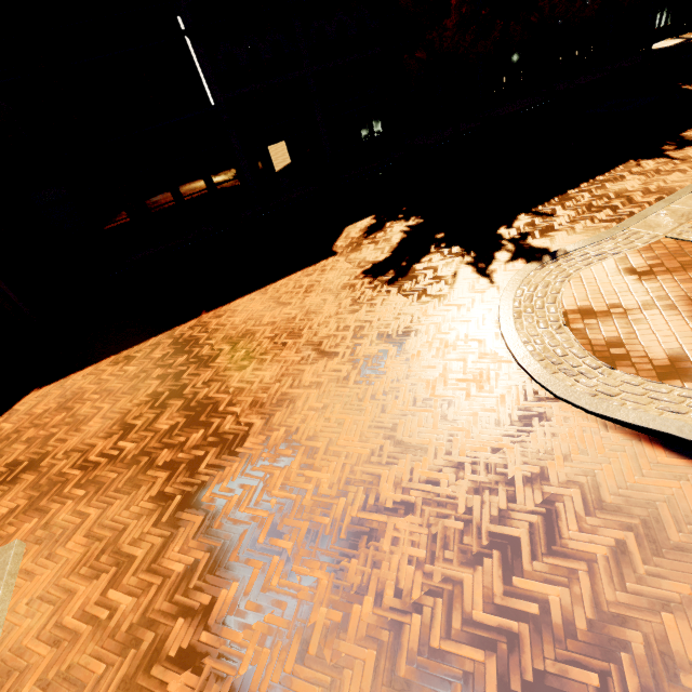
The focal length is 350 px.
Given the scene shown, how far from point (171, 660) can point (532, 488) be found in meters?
3.92

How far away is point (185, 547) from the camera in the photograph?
4078mm

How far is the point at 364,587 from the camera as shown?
131 inches

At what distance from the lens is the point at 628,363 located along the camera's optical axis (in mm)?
4555

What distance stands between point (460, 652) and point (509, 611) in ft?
1.76

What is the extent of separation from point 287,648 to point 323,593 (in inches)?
20.2

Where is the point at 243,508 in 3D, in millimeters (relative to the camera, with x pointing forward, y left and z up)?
(4285, 1265, -2015)

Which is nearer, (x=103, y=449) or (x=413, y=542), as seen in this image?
(x=413, y=542)

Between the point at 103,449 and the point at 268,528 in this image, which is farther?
the point at 103,449

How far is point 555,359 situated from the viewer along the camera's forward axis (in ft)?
16.0

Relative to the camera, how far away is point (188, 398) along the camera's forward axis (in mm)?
6273

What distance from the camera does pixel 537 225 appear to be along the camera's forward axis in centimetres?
819

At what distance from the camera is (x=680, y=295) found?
16.9ft

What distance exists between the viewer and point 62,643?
359cm

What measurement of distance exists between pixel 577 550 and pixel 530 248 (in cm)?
617

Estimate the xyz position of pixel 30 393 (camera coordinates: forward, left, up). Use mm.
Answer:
(7820, 7124, -1063)

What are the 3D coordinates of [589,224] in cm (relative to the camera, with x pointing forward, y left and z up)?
(764, -538, 269)

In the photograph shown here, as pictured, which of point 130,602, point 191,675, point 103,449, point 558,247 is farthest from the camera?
point 558,247

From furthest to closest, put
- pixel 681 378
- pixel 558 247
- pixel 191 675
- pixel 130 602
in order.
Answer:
pixel 558 247
pixel 681 378
pixel 130 602
pixel 191 675

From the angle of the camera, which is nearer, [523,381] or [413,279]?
[523,381]

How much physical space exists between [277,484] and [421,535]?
73.9 inches

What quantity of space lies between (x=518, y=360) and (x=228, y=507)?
4.42 metres

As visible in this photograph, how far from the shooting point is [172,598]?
12.1 feet
